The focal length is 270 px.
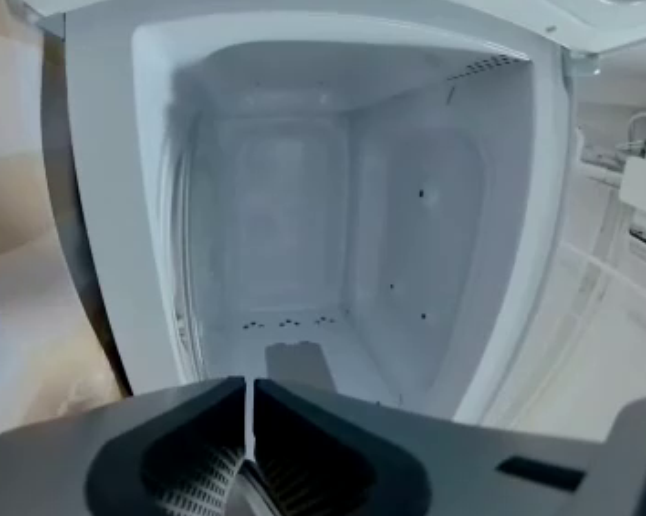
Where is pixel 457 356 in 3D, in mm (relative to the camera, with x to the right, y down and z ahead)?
(94, 67, 186)

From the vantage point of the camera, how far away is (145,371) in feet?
0.357

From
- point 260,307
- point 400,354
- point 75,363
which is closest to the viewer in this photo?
point 75,363

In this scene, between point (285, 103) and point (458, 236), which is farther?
point (285, 103)

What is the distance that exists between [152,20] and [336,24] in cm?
6.7

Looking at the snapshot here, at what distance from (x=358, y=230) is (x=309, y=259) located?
8.2cm

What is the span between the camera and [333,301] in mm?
419

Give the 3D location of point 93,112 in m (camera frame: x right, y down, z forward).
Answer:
(-0.077, -0.052, 0.067)

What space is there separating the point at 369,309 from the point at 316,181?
7.04 inches

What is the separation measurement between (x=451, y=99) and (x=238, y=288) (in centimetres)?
33.0

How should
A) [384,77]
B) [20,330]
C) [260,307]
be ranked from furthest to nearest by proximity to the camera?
1. [260,307]
2. [384,77]
3. [20,330]

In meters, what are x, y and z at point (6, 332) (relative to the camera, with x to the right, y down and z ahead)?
(-0.098, 0.026, 0.049)

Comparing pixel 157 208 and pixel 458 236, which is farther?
pixel 458 236

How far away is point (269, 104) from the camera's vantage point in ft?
0.914

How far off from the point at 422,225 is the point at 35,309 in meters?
0.269

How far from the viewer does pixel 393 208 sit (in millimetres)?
300

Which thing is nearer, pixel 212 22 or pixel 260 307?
pixel 212 22

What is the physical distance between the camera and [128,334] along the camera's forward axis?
0.100m

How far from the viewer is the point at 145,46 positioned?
0.070 m

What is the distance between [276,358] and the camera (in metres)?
0.313

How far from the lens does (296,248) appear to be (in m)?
0.388

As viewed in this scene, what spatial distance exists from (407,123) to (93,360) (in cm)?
27.8

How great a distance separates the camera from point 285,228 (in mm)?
375
